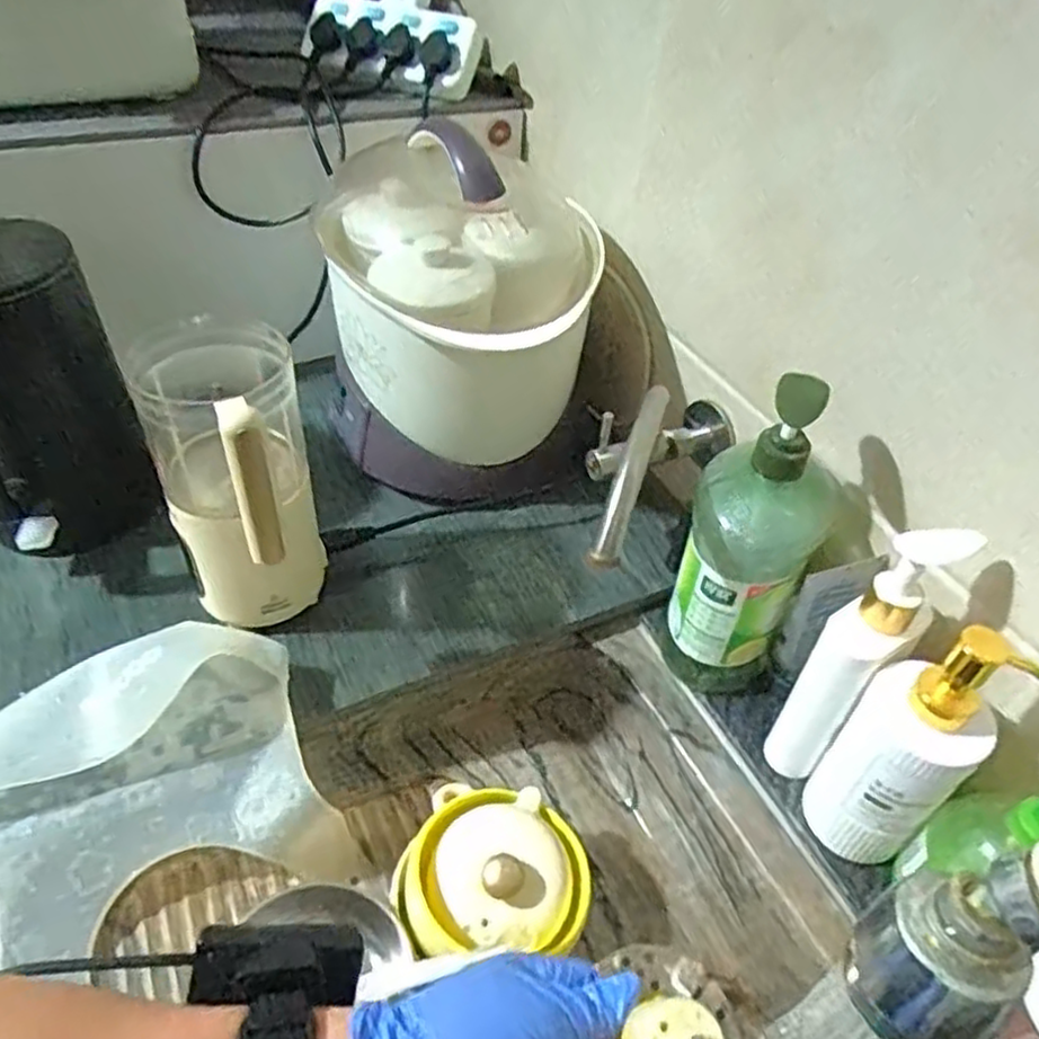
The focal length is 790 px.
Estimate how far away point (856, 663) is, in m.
0.515
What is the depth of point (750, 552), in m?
0.543
